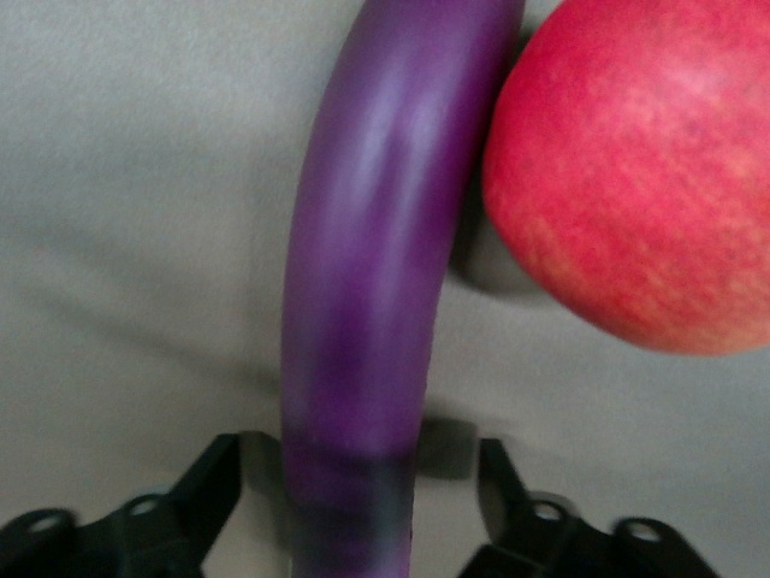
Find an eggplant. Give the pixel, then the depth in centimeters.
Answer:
[373, 241], 10 cm
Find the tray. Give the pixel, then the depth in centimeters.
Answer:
I don't see the tray anywhere in the frame.
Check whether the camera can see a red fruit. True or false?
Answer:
True
